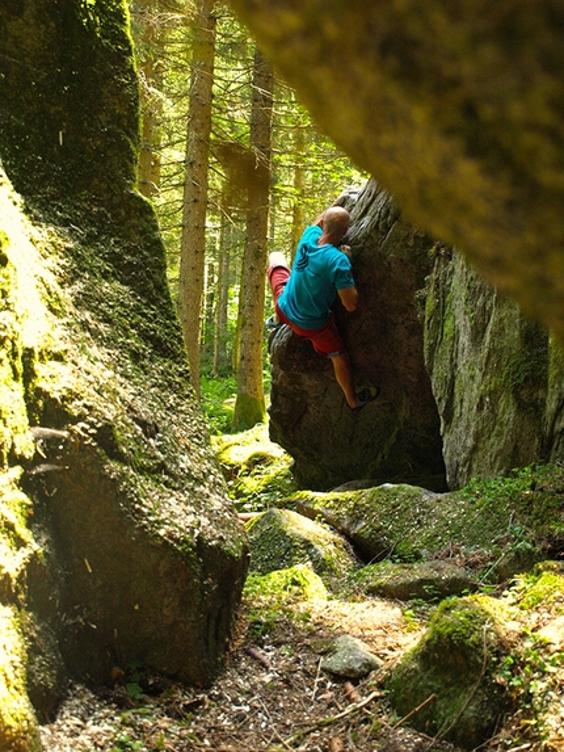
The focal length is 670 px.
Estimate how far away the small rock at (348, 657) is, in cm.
374.0
